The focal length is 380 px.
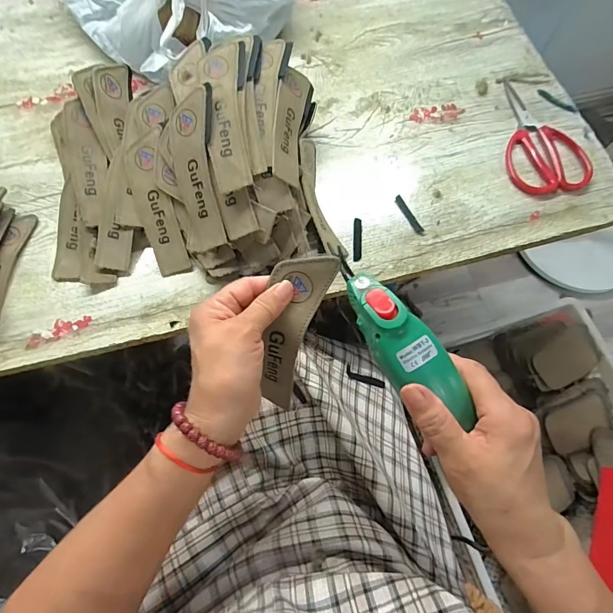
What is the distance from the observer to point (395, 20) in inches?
23.72

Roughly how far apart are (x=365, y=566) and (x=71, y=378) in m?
0.70

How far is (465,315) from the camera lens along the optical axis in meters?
1.01

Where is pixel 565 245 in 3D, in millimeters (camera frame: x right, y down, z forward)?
(705, -164, 1062)

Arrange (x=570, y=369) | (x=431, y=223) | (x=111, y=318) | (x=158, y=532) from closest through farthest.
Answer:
(x=158, y=532)
(x=111, y=318)
(x=431, y=223)
(x=570, y=369)

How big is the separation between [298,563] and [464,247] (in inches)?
14.69

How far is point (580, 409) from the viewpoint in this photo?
0.73m

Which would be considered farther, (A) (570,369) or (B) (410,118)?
(A) (570,369)

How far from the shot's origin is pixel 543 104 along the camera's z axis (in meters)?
0.54

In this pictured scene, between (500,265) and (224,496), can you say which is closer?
(224,496)

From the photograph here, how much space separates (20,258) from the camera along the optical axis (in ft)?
1.39

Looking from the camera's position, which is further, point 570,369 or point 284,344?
point 570,369

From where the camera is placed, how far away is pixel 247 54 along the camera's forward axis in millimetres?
406

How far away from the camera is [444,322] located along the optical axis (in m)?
0.99

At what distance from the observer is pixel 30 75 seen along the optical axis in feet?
1.76

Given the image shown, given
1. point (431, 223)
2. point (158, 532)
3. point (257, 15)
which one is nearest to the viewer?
point (158, 532)

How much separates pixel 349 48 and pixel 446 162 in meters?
0.24

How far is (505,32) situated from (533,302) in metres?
0.63

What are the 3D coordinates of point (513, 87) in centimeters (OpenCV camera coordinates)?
(28.9, -30.6, 55.1)

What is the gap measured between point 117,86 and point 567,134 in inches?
22.72

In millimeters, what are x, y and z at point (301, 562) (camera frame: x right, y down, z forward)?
(-5, 222, 318)

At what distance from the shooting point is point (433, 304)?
40.09 inches

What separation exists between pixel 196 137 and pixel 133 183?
0.301 feet
